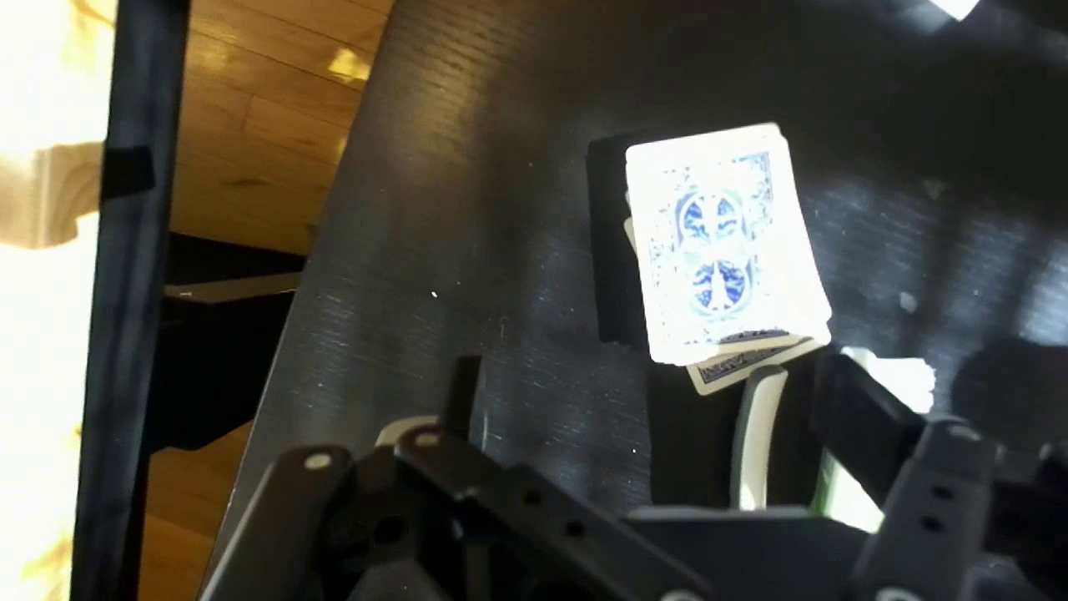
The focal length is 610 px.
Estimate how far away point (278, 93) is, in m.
1.049
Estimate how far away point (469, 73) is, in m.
0.274
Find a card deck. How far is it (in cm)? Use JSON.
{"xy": [726, 250], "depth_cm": 27.1}
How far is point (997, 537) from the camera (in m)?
0.116
